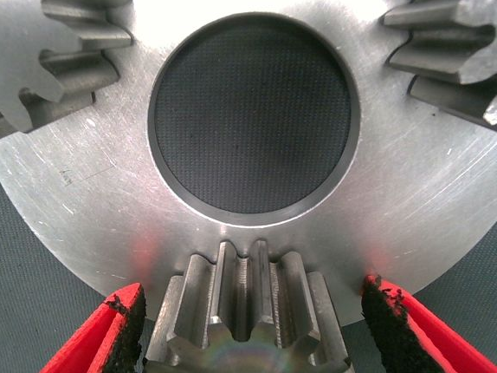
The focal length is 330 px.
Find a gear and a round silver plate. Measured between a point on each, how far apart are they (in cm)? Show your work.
Gear: at (248, 340), depth ≈ 7.2 cm
Round silver plate: at (405, 204), depth ≈ 8.5 cm
Offset across the image ≈ 5.1 cm
Depth offset = 8.5 - 7.2 = 1.3 cm
Total distance = √(offset across the image² + depth offset²) = √(5.1² + 1.3²) = 5.3 cm
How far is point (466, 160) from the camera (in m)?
0.079
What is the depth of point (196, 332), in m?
0.074
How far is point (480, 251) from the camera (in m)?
0.098
